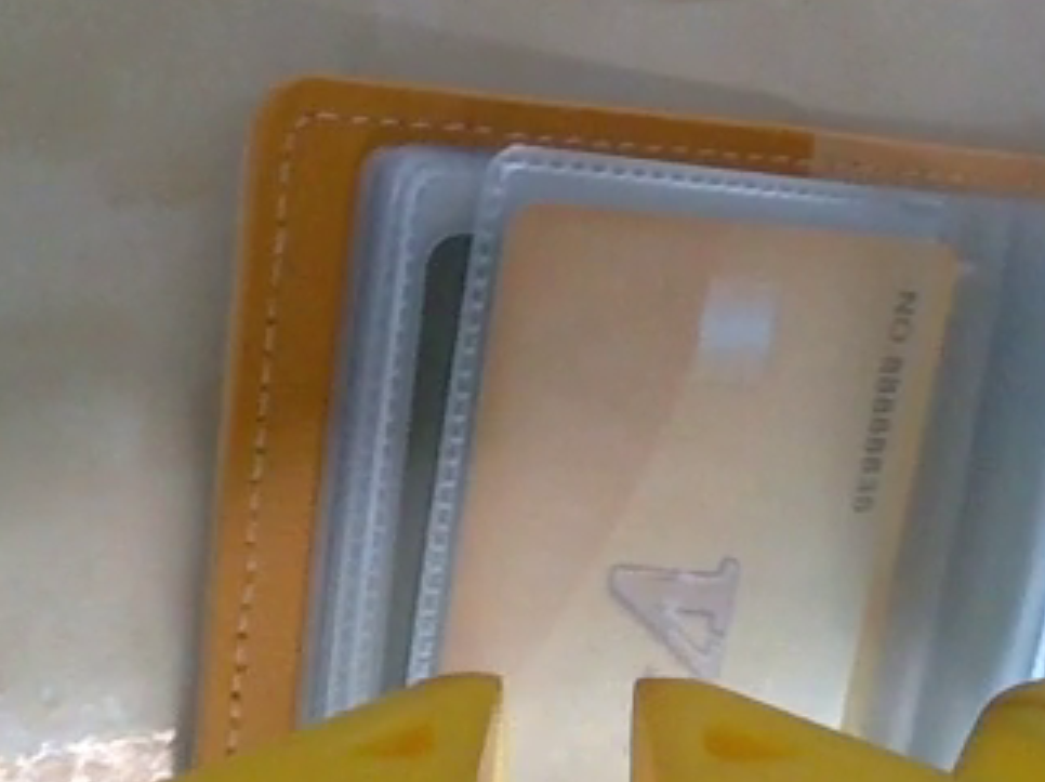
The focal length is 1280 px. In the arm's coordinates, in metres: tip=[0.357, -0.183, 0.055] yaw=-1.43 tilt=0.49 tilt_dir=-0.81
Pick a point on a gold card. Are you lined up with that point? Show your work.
Gold card: pixel (699, 416)
Spot straight below the gripper: (446, 587)
Offset right in the picture ≈ 0.026 m
Offset up in the picture ≈ 0.013 m
Picture right, in the arm's axes = (cos(yaw), sin(yaw)) = (cos(-1.43), sin(-1.43)) = (0.140, -0.990)
Picture up, in the arm's axes = (-sin(yaw), cos(yaw)) = (0.990, 0.140)
Move = offset right × picture right + offset up × picture up = 0.026 × (0.140, -0.990) + 0.013 × (0.990, 0.140) = (0.017, -0.024) m
Goal = tip + move = (0.357, -0.183) + (0.017, -0.024) = (0.374, -0.207) m
Distance to move = √(0.017² + (-0.024)²) = 0.029 m
Lined up (within 0.02 m)? 0.029 ≥ 0.02, so no
